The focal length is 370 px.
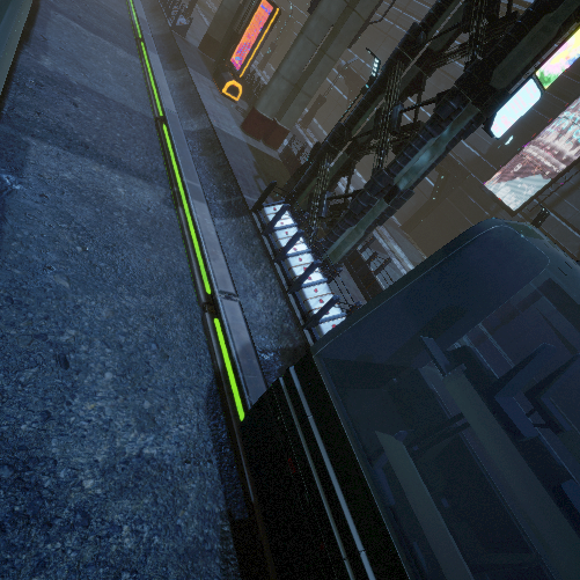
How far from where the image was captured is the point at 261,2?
19.3m

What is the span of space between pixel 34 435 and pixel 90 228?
508 cm

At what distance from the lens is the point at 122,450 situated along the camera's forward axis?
5813mm

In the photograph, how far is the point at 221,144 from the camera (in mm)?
14722

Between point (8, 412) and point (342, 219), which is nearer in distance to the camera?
point (8, 412)

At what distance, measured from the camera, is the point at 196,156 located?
14.5 meters

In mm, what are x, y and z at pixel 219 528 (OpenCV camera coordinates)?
(-1157, 3845, 5981)

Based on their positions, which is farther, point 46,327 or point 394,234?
point 394,234

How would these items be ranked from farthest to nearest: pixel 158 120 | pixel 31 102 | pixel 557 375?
pixel 158 120 → pixel 31 102 → pixel 557 375

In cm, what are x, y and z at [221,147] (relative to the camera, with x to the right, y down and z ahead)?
(-276, -569, 1458)

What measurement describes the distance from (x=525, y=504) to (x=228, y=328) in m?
6.07

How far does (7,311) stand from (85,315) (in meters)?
1.24

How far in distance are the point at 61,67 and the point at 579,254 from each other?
912 inches

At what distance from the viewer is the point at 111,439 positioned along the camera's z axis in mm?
5825

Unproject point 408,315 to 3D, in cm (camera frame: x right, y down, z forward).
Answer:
(152, 33, 491)

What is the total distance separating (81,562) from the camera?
464cm

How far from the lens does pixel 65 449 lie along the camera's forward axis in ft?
17.5

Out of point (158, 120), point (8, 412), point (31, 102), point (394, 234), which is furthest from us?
point (394, 234)

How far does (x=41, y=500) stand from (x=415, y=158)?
10100 mm

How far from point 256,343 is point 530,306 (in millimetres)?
15828

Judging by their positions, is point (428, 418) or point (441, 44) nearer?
point (428, 418)

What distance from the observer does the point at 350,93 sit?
29008mm

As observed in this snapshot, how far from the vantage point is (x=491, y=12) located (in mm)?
8393
